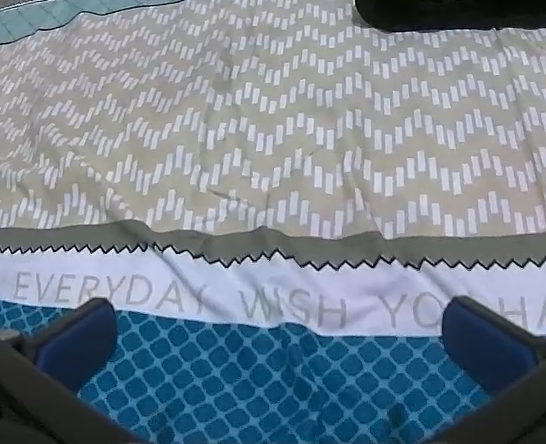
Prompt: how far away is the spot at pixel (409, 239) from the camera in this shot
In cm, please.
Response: 26.9 cm

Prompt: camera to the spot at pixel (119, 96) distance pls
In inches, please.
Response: 15.0 in

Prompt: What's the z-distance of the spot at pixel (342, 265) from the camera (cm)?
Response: 26.8 cm

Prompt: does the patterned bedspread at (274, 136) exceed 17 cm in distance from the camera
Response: yep

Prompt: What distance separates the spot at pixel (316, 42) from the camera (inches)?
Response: 14.7 in

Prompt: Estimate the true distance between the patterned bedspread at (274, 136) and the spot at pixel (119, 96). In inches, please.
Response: 5.5 in

